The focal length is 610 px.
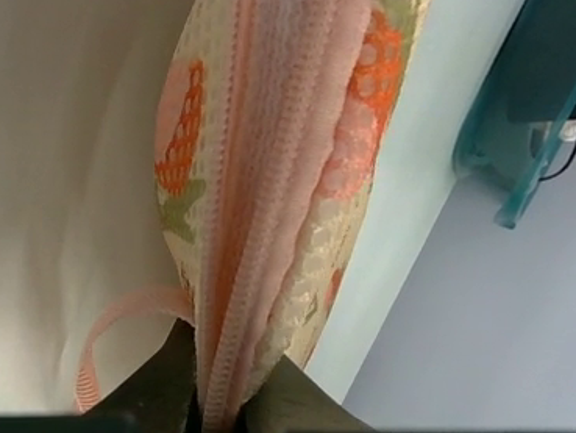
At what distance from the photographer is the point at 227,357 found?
3.44 inches

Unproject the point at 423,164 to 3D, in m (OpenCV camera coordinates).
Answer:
(0.122, -0.046, 0.574)

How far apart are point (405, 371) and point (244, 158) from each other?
81.1 cm

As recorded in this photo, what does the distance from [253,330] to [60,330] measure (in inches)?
5.12

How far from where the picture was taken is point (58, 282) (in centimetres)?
18.2

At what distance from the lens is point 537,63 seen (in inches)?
24.19

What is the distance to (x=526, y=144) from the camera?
0.609 meters

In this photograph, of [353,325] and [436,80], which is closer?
[436,80]

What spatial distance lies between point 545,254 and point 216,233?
79.2 centimetres

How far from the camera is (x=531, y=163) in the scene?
1.981 feet

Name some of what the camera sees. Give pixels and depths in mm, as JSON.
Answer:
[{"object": "laundry bag", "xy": [319, 72], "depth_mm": 81}]

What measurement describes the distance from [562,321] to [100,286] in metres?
0.719

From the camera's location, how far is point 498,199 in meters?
0.828

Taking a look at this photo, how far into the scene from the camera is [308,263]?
86mm

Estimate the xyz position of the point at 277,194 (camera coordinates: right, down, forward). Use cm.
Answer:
(-0.2, -0.3, 8.3)

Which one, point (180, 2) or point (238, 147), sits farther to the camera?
point (180, 2)

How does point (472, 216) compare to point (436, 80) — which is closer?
point (436, 80)

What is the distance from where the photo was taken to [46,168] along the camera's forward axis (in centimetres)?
15.7
